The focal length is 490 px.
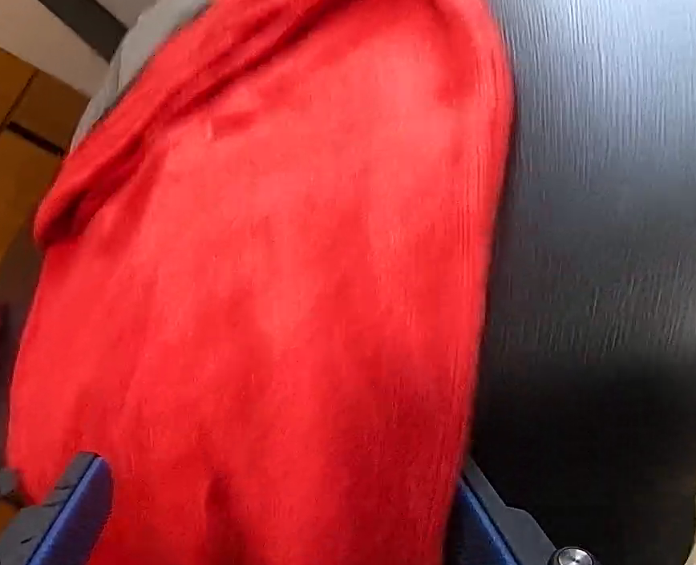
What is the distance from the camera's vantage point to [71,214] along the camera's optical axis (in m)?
0.36

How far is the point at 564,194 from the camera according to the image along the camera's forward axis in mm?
126

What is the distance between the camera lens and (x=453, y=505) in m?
0.10

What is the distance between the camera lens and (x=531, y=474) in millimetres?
102

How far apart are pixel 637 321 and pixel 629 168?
43 millimetres

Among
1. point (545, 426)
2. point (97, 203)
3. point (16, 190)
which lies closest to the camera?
point (545, 426)

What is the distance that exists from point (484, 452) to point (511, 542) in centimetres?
3.4

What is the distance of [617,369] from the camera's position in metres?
0.10

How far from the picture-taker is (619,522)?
0.08 m

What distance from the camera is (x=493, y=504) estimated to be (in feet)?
0.29

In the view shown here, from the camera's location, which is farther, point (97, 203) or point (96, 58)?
point (96, 58)

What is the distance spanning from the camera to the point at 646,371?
0.09 metres

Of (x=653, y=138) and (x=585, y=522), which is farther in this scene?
(x=653, y=138)

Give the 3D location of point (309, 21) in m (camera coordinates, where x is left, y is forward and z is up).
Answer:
(0.015, 0.235, 0.139)

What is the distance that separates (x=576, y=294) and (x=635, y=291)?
16 millimetres

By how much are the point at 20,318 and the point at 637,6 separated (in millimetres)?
656

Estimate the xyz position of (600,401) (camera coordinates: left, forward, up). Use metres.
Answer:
(-0.057, 0.098, -0.025)

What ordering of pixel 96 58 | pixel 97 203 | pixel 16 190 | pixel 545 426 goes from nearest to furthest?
pixel 545 426 → pixel 97 203 → pixel 16 190 → pixel 96 58

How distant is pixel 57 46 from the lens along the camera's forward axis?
51.37 inches

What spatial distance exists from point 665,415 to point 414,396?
0.189ft

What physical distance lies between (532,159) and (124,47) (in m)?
1.05

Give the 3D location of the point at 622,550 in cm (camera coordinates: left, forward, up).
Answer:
(-6.1, 8.1, -5.3)

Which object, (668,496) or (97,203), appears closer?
(668,496)
